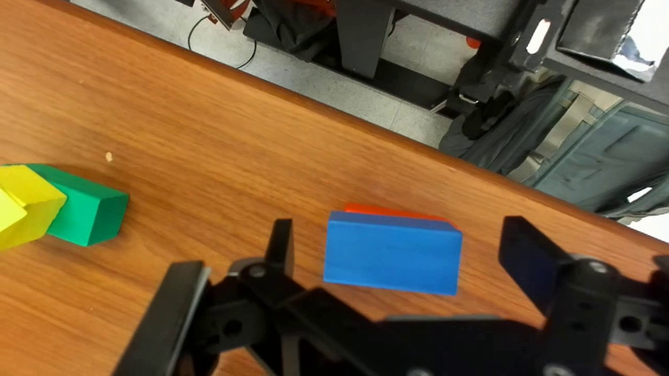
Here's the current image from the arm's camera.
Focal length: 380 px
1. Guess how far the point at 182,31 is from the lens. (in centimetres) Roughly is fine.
roughly 100 cm
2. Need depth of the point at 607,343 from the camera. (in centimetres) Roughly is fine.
roughly 8 cm
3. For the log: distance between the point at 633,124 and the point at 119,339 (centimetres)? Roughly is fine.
roughly 67 cm
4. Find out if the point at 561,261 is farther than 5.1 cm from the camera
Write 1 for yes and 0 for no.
1
